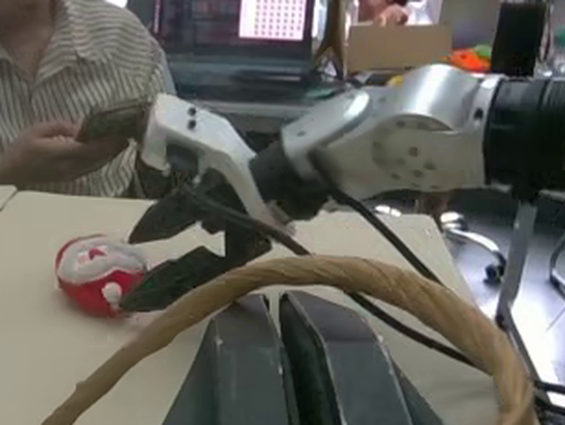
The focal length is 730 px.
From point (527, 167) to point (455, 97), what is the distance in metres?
0.052

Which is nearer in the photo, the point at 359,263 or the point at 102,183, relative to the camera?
the point at 359,263

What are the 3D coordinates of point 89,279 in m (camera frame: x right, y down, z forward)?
(-0.139, 0.048, 0.508)

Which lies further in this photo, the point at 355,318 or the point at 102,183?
the point at 102,183

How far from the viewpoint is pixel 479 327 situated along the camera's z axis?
8.0 cm

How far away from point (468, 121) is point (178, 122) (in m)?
0.172

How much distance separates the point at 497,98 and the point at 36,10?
2.266 ft

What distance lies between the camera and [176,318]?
0.097 meters

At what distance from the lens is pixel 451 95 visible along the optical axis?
0.399 metres

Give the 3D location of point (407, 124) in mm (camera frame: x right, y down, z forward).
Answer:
(64, -46, 394)

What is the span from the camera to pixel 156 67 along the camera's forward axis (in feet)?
3.204

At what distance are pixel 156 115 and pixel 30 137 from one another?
499mm

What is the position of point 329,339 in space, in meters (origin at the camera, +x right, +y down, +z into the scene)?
(0.005, 0.013, 0.078)

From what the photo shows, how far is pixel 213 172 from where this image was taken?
436mm

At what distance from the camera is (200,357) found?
78 millimetres

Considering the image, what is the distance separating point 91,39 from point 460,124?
2.203 ft

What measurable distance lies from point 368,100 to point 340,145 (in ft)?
0.100

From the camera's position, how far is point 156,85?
974mm

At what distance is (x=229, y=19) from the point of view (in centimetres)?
111.4

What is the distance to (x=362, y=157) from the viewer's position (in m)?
0.412
